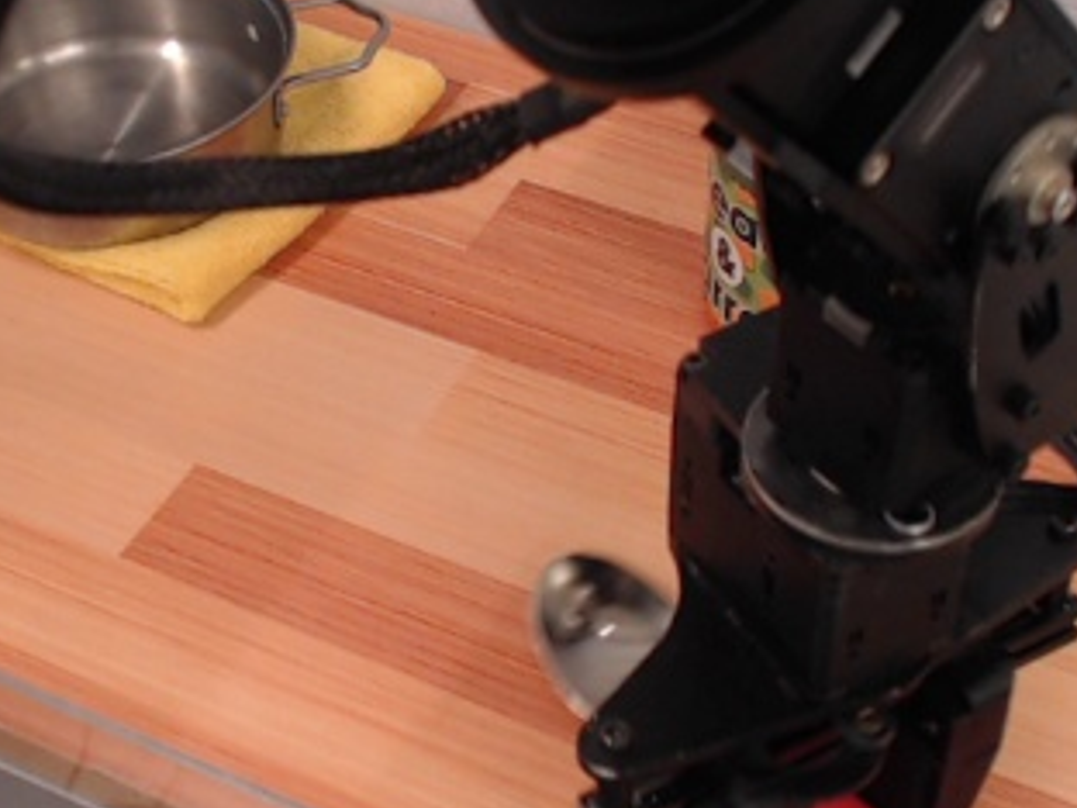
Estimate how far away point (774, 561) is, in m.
0.338
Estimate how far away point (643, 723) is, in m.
0.342
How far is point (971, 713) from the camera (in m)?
0.365
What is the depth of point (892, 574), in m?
0.328
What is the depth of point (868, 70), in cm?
24.6
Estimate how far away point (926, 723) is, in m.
0.379
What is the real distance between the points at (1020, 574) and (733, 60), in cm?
18.0
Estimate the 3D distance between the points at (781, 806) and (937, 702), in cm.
4.0
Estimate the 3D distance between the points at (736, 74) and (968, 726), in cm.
19.1
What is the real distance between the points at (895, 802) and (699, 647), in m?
0.074
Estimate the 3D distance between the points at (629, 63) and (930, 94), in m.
0.049
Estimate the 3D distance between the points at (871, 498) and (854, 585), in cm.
1.8
